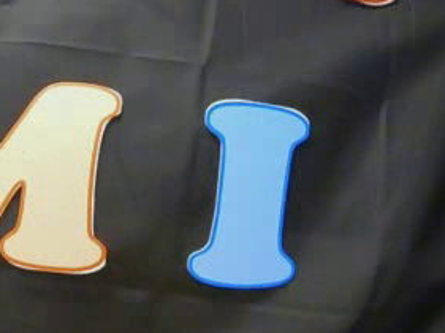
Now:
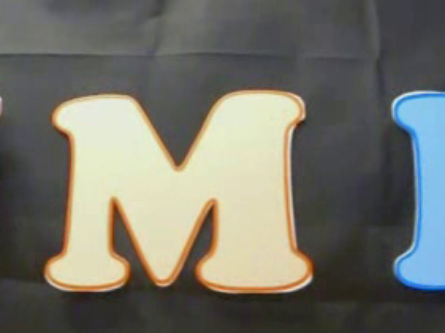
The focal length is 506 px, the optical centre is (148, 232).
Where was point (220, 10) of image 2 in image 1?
[66, 4]
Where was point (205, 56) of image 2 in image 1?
[41, 46]
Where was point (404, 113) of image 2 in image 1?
[216, 118]
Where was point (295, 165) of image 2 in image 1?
[103, 157]
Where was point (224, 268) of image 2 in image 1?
[24, 246]
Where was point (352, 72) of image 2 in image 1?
[177, 74]
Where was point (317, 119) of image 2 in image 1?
[133, 116]
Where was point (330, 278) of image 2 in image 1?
[125, 266]
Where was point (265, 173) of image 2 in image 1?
[73, 161]
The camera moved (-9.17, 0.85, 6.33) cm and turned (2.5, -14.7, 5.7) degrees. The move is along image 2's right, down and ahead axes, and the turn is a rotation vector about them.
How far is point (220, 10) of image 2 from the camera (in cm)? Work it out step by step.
Same point in image 1: (66, 4)
Lens distortion: too large to triangulate
Estimated depth: about 72.1 cm
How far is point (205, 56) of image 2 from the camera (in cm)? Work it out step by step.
Same point in image 1: (41, 46)
Lens distortion: too large to triangulate
Estimated depth: about 71.6 cm
